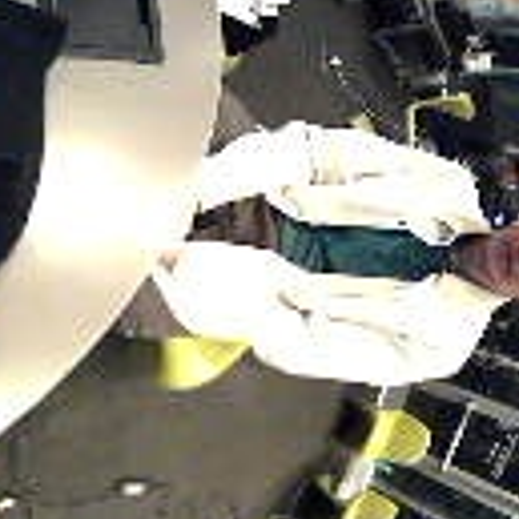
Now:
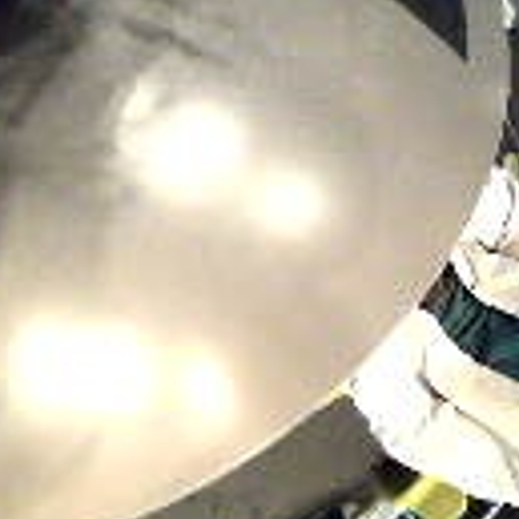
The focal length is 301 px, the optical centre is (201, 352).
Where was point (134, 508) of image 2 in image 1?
[26, 398]
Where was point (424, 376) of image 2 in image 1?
[285, 299]
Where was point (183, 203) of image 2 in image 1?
hidden
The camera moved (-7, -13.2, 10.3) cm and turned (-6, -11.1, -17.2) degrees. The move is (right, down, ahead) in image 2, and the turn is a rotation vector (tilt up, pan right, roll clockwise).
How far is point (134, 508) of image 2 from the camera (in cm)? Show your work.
In image 1: (26, 398)
Lens distortion: too large to triangulate
Estimated depth ~ 18.5 cm
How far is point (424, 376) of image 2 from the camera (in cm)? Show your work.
In image 1: (285, 299)
Lens distortion: too large to triangulate
Estimated depth ~ 42.1 cm
